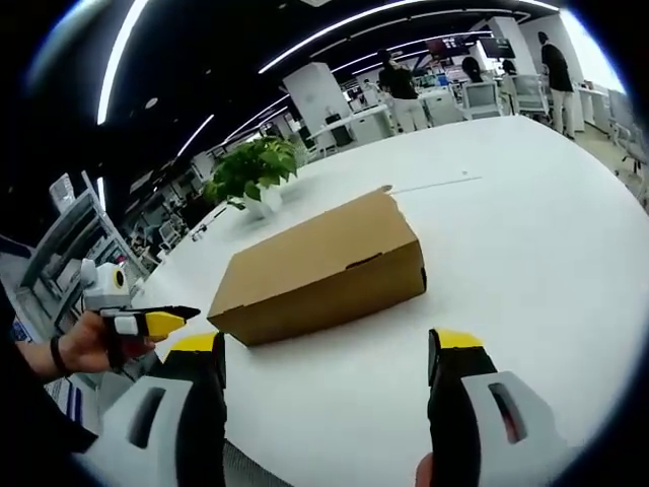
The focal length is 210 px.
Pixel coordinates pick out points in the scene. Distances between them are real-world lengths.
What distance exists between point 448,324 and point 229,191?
0.701 m

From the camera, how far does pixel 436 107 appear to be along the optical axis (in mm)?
2121

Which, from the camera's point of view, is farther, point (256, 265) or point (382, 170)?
point (382, 170)

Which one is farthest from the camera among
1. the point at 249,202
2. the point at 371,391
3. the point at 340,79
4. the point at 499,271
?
the point at 340,79

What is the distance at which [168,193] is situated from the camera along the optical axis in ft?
15.947

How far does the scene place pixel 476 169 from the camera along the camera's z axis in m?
0.398

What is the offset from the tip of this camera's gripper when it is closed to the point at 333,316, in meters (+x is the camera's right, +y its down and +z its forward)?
(-0.002, 0.041, 0.131)

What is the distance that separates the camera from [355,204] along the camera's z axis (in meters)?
0.322

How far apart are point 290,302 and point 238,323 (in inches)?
3.63

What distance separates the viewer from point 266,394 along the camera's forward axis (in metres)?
0.221

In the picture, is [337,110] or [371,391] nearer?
[371,391]

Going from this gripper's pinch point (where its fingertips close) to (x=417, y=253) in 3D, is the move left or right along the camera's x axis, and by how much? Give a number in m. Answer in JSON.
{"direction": "right", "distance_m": 0.084}

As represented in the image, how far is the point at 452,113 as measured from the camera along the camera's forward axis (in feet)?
6.769

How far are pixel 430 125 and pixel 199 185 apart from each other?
19.647 feet

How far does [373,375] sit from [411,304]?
100 mm

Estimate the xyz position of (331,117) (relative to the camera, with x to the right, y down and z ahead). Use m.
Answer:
(0.136, -3.032, 4.674)

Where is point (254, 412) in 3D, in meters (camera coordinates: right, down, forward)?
(-0.094, 0.227, 0.201)

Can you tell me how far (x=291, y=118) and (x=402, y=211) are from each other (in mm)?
6113

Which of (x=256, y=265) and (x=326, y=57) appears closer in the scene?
(x=256, y=265)

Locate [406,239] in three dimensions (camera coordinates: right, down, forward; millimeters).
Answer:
(82, 0, 206)

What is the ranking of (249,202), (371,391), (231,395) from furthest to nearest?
(249,202) → (231,395) → (371,391)

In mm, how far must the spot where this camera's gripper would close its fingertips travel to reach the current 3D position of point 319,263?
122

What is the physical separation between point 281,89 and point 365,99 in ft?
7.801

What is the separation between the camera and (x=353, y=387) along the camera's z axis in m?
0.192

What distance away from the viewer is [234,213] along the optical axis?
1112mm

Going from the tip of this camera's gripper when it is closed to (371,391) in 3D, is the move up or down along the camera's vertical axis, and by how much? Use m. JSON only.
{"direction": "down", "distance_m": 0.104}

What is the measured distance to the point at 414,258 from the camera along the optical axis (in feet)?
0.696
